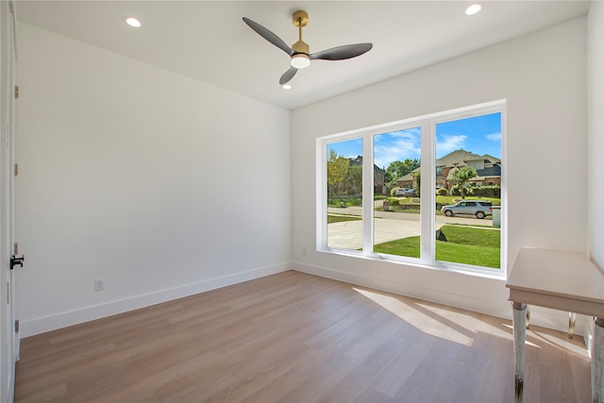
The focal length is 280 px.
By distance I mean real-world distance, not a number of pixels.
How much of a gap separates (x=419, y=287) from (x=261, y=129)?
337 cm

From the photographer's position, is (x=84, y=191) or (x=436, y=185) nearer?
(x=84, y=191)

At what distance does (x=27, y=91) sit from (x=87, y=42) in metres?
0.77

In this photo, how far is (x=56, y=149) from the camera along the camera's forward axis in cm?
281

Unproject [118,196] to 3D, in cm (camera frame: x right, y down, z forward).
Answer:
(-208, -5, 319)

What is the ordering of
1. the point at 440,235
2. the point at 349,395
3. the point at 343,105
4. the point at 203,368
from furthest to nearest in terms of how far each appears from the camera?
the point at 343,105 > the point at 440,235 > the point at 203,368 > the point at 349,395

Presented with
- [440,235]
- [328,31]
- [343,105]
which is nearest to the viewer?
[328,31]

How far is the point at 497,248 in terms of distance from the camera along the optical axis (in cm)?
319

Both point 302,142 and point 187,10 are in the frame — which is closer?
point 187,10

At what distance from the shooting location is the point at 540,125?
9.08 feet

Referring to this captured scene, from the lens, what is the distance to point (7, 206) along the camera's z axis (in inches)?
64.2

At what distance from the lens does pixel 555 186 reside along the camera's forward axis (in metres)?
2.69

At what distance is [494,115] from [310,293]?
3.12 m

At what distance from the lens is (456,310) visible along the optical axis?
3.17m

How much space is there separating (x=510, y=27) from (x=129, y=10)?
3.53 m

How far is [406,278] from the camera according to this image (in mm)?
3713

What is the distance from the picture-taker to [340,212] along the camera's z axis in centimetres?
474

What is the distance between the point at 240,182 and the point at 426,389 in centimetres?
347

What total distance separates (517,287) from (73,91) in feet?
13.5

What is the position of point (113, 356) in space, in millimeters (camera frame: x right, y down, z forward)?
(-1559, 1282, 2326)

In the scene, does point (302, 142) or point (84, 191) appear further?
point (302, 142)

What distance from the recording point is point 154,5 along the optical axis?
239 cm

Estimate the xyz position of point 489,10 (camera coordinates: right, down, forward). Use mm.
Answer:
(1647, -1676, 2469)
